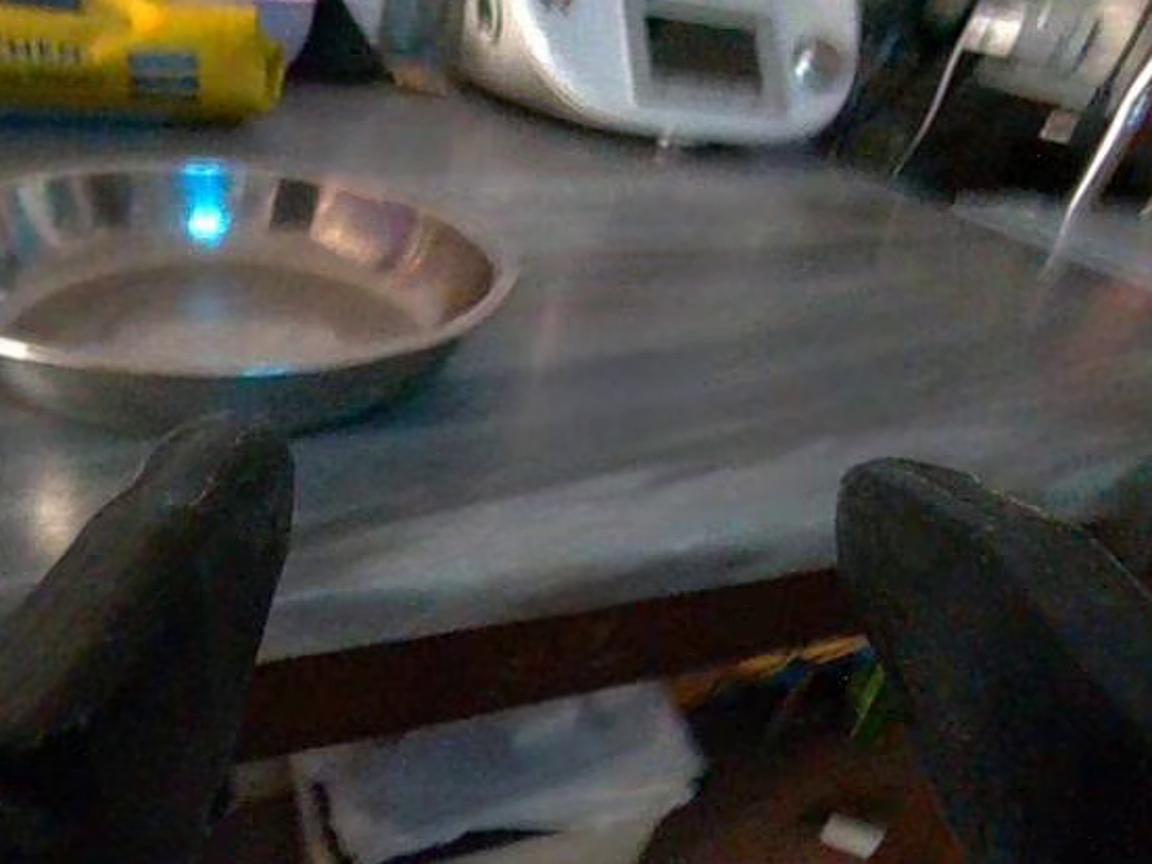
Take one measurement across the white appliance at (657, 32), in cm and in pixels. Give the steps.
True size ≈ 30.8 cm
Edges: (451, 32), (858, 32)
Apparent size = 858 − 451 = 407 px
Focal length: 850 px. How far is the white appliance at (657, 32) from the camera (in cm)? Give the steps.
Distance from the camera = focal length × true size ÷ apparent size = 850 × 30.8 ÷ 407 = 64.3 cm
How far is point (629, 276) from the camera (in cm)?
35.8
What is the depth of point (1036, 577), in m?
0.071
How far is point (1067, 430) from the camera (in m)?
0.287
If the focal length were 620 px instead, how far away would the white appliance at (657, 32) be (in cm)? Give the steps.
Distance from the camera = focal length × true size ÷ apparent size = 620 × 30.8 ÷ 407 = 46.9 cm
